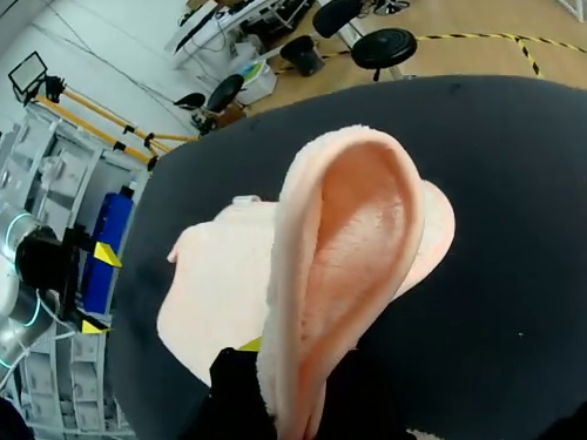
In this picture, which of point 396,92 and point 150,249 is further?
point 150,249

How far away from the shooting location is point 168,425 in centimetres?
24.3

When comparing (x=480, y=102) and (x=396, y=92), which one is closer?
(x=480, y=102)

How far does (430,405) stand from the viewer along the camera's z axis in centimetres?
11.2

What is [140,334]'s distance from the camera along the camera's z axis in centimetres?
35.7

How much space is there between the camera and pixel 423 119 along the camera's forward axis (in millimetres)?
202

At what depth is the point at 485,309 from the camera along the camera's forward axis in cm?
11.9

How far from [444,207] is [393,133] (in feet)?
0.308

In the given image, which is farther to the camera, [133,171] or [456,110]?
[133,171]

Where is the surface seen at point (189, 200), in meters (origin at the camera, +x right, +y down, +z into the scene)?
(-0.176, -0.036, 0.394)

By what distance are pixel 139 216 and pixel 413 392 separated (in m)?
0.654

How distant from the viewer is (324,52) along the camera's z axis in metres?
1.567

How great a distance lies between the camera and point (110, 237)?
1305mm

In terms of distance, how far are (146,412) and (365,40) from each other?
1449 mm

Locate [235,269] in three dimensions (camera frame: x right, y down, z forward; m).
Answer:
(-0.054, 0.045, 0.220)

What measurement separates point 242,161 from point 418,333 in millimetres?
302

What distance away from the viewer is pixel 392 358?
143mm
